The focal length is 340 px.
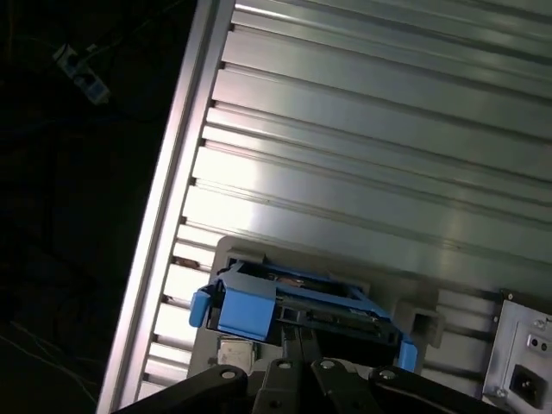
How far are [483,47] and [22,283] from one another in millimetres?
1374

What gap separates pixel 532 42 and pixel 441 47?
9.0 cm

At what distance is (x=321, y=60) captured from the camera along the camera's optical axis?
33.5 centimetres

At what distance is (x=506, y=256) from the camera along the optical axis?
12.98 inches

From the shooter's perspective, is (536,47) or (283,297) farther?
(536,47)

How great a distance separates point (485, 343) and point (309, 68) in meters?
0.319

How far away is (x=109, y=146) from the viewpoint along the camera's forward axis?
1115mm

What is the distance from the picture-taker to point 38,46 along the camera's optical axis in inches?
44.02

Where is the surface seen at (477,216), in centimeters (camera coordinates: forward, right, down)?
(33.1, 19.7, 0.4)

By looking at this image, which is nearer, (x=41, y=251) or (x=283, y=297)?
(x=283, y=297)

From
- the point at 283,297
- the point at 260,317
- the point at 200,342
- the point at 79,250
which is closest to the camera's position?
the point at 260,317

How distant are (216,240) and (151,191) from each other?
79mm

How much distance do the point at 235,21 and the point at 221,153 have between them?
13.3cm

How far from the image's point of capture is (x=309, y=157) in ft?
1.096

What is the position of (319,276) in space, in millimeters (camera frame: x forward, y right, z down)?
(315, 40, 60)

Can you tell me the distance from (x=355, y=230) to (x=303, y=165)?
0.082 metres

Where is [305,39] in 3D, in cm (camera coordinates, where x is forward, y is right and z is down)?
(33.6, 2.9, -17.1)

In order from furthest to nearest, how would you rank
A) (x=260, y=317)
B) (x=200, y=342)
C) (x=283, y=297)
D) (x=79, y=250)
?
(x=79, y=250)
(x=200, y=342)
(x=283, y=297)
(x=260, y=317)

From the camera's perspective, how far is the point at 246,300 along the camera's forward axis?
174mm

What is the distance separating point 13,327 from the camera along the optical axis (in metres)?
1.138

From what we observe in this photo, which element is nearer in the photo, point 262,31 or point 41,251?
point 262,31

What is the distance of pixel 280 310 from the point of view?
0.583ft

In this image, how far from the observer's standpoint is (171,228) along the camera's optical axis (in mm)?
334
